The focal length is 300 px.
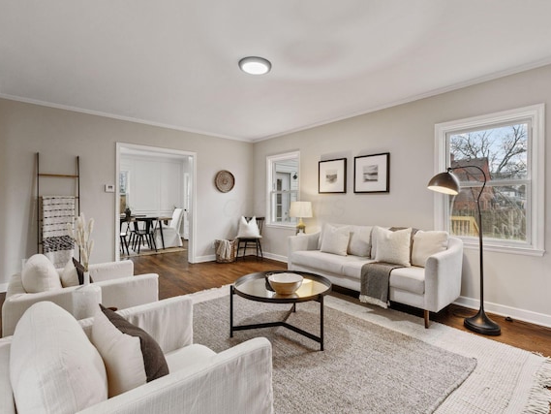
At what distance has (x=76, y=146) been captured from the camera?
4.42 metres

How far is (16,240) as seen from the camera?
4.04 metres

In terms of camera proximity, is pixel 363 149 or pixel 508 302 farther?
pixel 363 149

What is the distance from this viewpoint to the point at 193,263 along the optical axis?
18.3ft

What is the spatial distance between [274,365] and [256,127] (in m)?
4.12

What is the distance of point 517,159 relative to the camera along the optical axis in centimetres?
300

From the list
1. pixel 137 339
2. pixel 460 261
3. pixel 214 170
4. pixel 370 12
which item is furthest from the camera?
pixel 214 170

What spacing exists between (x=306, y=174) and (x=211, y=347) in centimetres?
352

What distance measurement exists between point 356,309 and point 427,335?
0.77 m

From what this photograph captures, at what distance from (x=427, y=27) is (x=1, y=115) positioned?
497cm

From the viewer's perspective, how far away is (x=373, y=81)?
10.7 ft

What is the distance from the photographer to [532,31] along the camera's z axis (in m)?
2.27

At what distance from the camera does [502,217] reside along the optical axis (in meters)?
3.09

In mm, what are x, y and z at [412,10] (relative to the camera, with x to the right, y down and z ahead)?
(961, -1379, 2043)

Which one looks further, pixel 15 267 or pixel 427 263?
pixel 15 267

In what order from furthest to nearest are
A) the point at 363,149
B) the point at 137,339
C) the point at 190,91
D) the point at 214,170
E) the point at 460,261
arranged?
1. the point at 214,170
2. the point at 363,149
3. the point at 190,91
4. the point at 460,261
5. the point at 137,339

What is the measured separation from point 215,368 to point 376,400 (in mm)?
1178

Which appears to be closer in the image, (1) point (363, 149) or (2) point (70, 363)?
(2) point (70, 363)

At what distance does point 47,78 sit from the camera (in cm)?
333

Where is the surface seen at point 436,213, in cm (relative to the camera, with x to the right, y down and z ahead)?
(194, 8, 350)

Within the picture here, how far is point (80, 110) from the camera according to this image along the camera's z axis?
14.5 feet

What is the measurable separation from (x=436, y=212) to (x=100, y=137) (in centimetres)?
490

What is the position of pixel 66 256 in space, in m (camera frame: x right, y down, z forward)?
(-2.94, 0.70, 4.25)
